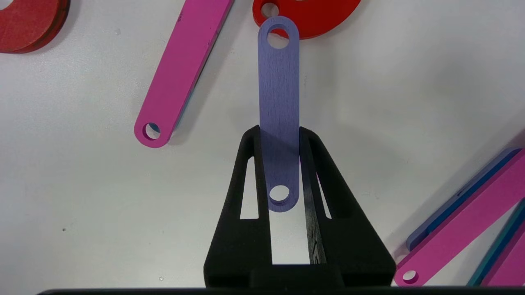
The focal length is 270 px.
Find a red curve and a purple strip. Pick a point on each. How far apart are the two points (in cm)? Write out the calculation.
Red curve: pixel (311, 16), depth: about 13.5 cm
Purple strip: pixel (279, 94), depth: about 11.8 cm
Offset across the image: about 4.7 cm
Depth offset = 13.5 - 11.8 = 1.7 cm
Total distance = sqrt(offset across the image^2 + depth offset^2) = sqrt(4.7^2 + 1.7^2) = 5.0 cm
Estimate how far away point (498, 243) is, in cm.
16.4
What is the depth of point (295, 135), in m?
0.123
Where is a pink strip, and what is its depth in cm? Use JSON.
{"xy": [184, 70], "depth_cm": 13.6}
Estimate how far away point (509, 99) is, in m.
0.148
